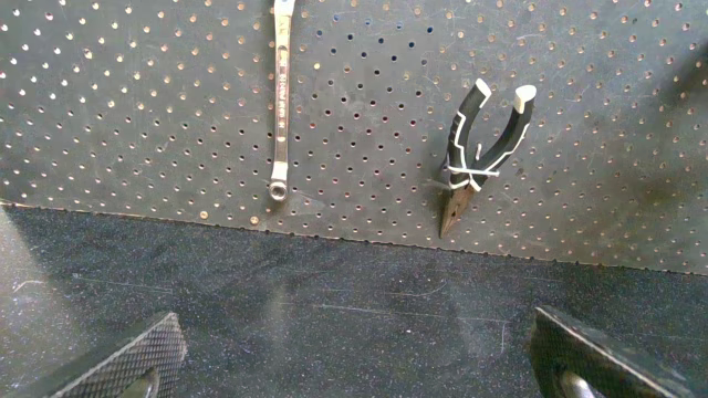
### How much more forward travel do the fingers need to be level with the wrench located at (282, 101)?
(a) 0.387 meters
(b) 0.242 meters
b

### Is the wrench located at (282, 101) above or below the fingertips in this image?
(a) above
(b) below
a

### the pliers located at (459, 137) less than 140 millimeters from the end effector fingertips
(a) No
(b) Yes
a

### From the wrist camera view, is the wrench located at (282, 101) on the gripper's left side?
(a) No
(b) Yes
b

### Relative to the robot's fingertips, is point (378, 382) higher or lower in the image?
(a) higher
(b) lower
b

